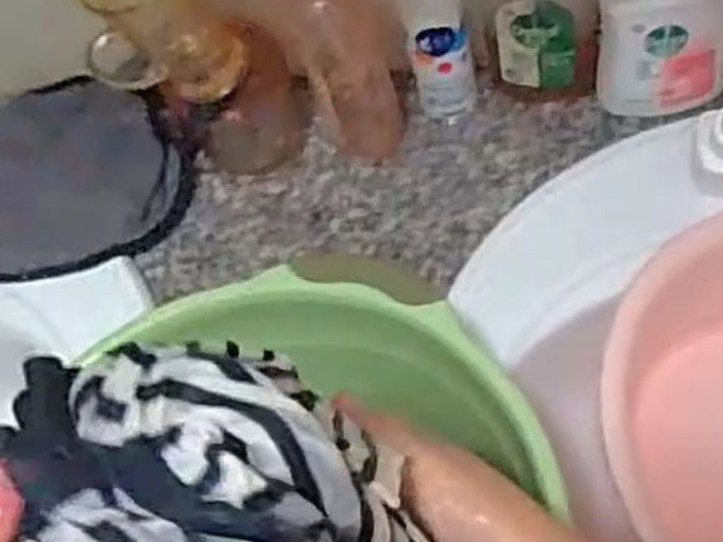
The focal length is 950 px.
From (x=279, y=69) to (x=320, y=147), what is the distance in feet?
0.234

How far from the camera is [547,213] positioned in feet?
2.201

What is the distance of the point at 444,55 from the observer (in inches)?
26.91

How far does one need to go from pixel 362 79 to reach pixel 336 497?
42.8 cm

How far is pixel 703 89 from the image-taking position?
0.671 metres

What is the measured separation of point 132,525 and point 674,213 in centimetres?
49.5

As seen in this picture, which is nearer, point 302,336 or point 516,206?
point 302,336

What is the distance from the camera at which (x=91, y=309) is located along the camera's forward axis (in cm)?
72.2

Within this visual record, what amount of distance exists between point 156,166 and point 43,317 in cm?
13.3

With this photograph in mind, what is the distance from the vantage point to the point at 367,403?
52.9 centimetres

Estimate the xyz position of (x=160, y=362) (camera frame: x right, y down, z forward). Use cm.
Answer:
(-6.2, 3.0, 32.4)

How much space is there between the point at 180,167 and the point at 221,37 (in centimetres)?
11.7

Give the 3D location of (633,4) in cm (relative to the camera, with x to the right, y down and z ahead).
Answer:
(18.4, -17.9, 62.8)

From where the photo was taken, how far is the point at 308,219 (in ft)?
2.394

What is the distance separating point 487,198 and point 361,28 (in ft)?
0.482

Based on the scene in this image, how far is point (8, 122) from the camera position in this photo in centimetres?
78.7

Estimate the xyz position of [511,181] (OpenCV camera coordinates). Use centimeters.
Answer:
(11.4, -6.6, 70.4)

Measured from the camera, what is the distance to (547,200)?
0.674m

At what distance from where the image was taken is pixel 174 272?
73.0 cm
